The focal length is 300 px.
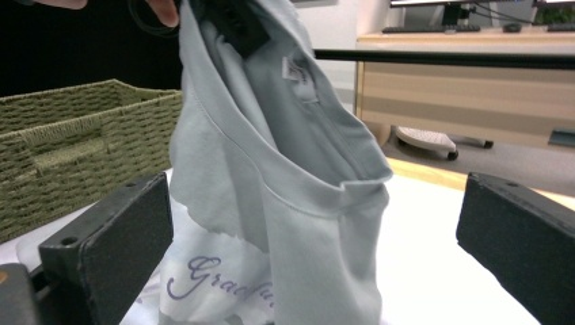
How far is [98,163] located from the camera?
0.400m

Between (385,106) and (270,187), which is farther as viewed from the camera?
(385,106)

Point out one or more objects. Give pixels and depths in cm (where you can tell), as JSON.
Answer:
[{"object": "basket wall", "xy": [67, 136], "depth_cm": 35.8}, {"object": "garment", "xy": [292, 168]}]

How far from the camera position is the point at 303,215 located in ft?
0.546

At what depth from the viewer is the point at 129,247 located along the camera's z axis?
0.231 ft

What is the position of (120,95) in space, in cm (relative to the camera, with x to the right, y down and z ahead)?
(-35.4, -14.2, 62.2)

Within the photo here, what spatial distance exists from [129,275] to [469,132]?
145.1 cm

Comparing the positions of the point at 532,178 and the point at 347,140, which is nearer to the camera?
the point at 347,140

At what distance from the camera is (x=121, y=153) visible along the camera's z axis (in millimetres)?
420

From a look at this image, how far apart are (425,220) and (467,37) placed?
1091mm

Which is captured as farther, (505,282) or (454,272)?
(454,272)

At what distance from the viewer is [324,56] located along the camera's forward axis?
1.173 m

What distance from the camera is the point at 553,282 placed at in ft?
0.209

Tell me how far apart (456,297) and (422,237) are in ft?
0.249

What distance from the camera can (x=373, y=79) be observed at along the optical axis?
137.8 cm

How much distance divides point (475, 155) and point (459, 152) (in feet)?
0.277

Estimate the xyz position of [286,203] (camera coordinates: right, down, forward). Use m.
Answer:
(0.000, 0.023, 0.166)

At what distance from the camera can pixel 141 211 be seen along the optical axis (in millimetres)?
76
